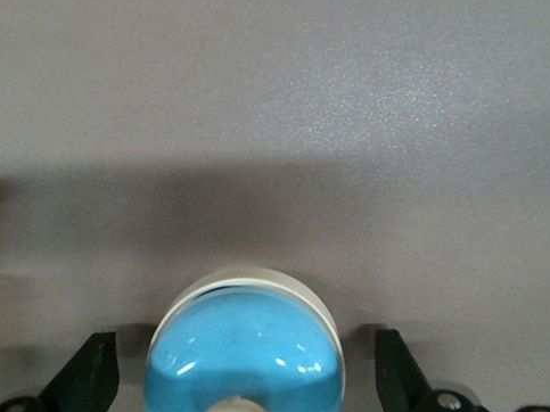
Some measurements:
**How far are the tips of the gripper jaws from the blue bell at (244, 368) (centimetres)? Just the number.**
4.7

